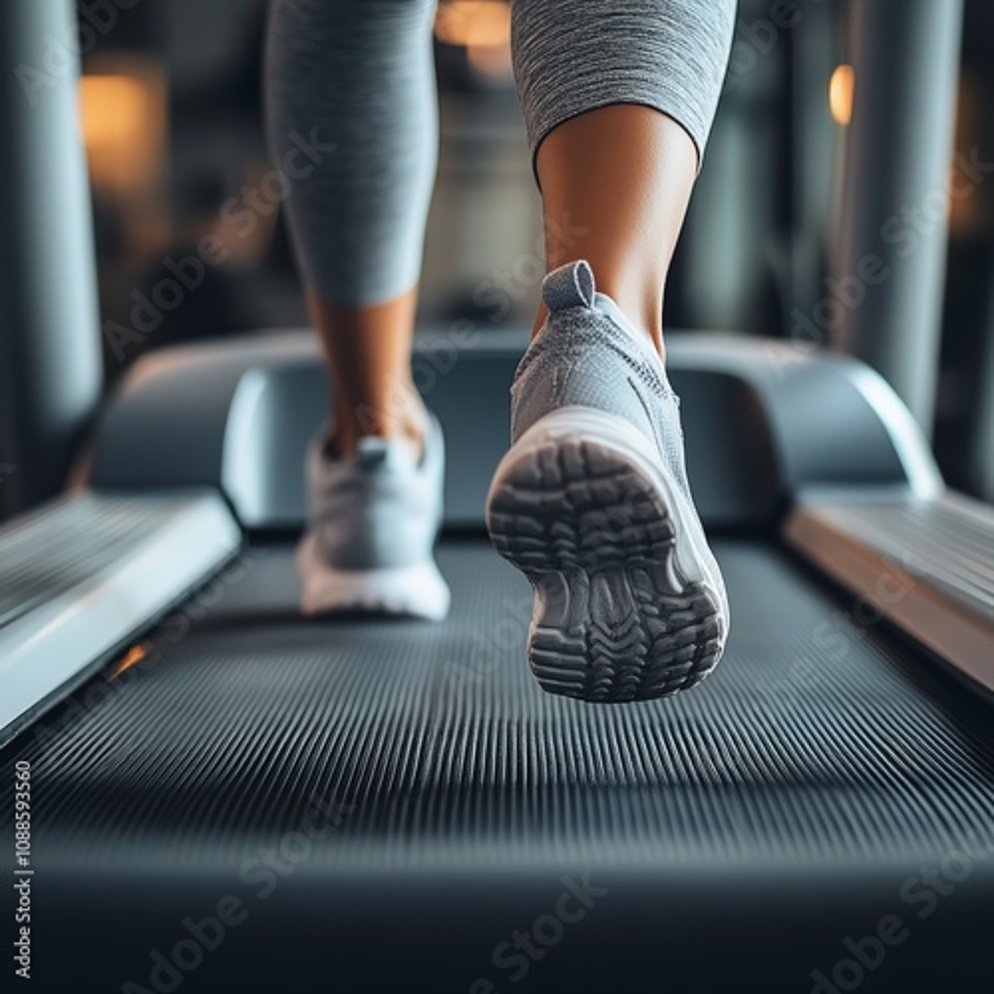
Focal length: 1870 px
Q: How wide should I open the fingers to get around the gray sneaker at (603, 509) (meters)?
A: Approximately 0.108 metres
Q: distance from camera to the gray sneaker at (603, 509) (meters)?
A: Approximately 0.960 metres
